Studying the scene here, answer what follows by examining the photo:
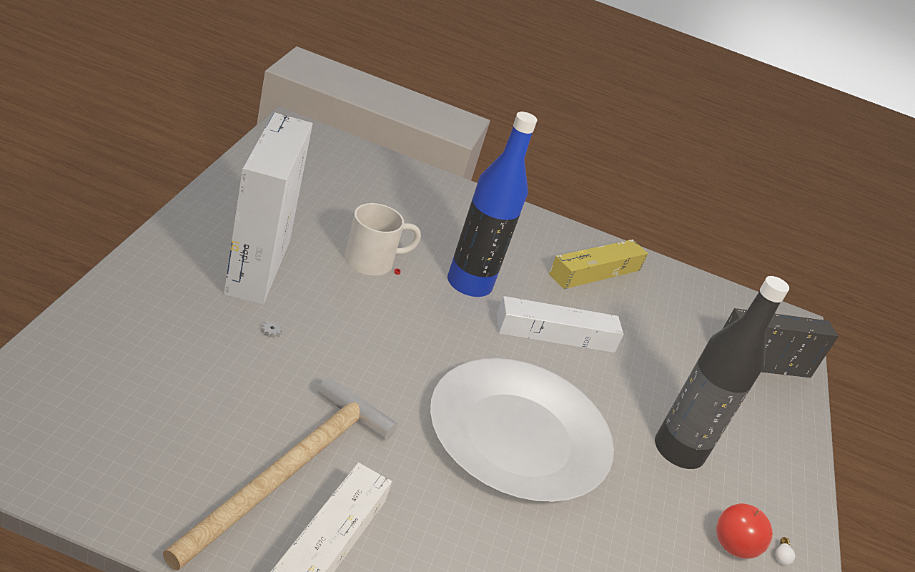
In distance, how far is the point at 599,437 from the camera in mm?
1281

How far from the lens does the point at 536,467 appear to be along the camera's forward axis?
1226 mm

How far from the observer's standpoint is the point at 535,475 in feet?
3.984

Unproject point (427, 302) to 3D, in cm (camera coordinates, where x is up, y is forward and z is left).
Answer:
(-2.6, 144.2, 4.5)

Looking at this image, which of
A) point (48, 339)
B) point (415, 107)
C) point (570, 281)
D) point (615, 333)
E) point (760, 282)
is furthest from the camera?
point (760, 282)

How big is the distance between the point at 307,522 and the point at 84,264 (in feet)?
5.863

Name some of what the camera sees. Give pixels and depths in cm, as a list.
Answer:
- gear (271, 329): 129.2 cm
- bottle (719, 382): 121.3 cm

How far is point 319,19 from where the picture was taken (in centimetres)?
428.4

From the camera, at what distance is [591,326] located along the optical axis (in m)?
1.436

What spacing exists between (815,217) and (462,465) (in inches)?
129.25

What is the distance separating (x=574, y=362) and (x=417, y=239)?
30.9cm

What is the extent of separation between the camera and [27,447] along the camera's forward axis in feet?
3.447

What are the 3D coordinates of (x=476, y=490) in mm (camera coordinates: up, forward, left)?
(-253, 1174, -23)

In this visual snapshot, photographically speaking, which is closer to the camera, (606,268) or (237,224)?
(237,224)

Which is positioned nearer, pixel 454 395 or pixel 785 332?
pixel 454 395

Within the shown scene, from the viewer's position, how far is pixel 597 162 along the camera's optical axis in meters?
3.896

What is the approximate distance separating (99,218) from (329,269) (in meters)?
1.592

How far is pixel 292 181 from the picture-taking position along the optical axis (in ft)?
4.216
